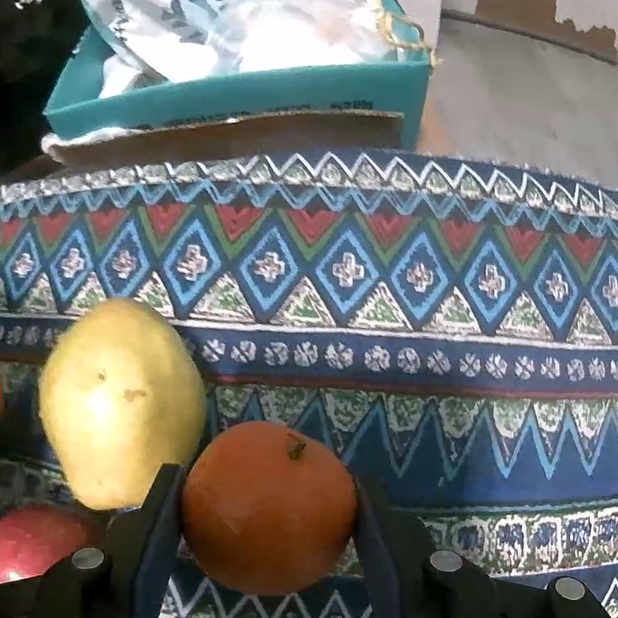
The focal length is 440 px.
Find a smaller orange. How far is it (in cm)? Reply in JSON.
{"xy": [270, 499], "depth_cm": 9.7}
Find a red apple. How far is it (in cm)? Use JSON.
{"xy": [27, 541], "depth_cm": 12.2}
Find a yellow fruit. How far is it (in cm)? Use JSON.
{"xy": [121, 407], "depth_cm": 13.3}
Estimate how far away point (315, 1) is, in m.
0.282
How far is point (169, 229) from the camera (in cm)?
20.3
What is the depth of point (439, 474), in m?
0.167
